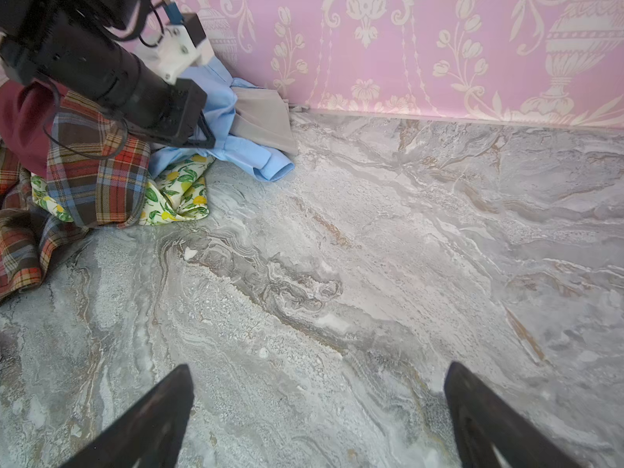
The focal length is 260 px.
Input: Identify the one closer to the camera: the spot at pixel column 612, row 303 or the spot at pixel column 412, row 161. Answer in a sentence.
Output: The spot at pixel column 612, row 303 is the nearer one.
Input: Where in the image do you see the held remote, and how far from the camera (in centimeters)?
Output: I don't see the held remote anywhere in the frame.
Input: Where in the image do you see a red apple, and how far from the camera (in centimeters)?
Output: I don't see the red apple anywhere in the frame.
Input: Compare the spot at pixel column 117, row 321 with the spot at pixel column 112, row 101: which one is closer to the camera? Answer in a sentence.
Output: The spot at pixel column 112, row 101 is closer.
Input: Find a grey garment. Give the pixel, then the depth in centimeters.
Output: column 264, row 121, 45.8 centimetres
Input: Point to any cloth.
Output: column 248, row 154
